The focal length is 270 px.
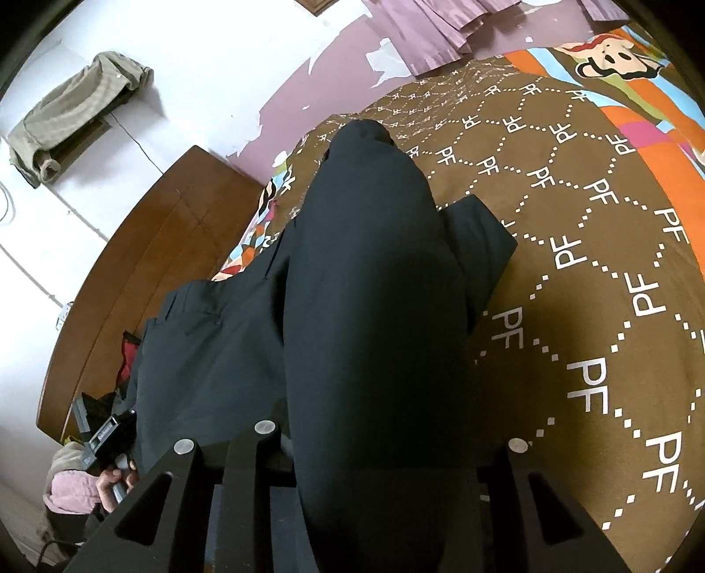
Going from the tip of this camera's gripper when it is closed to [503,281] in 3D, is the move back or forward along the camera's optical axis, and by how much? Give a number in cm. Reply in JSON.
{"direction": "forward", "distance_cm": 5.4}

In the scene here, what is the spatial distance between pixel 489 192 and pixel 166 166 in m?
1.377

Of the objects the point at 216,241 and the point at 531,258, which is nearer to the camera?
the point at 531,258

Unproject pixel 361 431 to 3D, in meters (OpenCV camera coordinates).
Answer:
(0.003, 0.032, 0.064)

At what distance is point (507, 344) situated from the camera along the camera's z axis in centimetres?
15.8

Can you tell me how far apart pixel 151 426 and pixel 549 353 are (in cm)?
29.7

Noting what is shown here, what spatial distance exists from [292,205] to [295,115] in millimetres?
610

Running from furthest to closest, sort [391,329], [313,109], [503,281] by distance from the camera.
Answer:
[313,109] → [503,281] → [391,329]

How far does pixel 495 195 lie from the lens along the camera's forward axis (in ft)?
0.749

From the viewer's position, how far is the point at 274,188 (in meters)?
0.916

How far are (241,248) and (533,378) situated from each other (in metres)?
0.895

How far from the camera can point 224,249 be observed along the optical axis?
110.4 cm

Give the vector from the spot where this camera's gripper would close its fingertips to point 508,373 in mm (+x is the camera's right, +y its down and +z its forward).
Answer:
(101, 6, 19)

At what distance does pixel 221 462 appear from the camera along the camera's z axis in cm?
6.7

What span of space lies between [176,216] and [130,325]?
0.498m

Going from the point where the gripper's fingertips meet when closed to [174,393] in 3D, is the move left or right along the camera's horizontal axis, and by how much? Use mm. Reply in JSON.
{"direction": "left", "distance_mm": 137}

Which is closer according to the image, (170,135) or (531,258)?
(531,258)

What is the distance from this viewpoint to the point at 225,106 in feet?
2.958

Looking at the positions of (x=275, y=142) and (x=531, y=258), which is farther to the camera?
(x=275, y=142)

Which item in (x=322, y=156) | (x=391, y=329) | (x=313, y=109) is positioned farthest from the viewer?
(x=313, y=109)

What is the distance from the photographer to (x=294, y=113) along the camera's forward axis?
92.1 cm

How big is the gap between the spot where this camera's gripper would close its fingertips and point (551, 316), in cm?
13.5

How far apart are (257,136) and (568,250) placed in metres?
1.333

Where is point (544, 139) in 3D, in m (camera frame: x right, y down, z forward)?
(0.209, -0.178, 0.189)

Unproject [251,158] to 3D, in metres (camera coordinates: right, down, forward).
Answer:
(-0.494, -0.762, 1.177)

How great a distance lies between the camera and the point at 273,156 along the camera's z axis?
1.155 m

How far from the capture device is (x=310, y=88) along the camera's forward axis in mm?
803
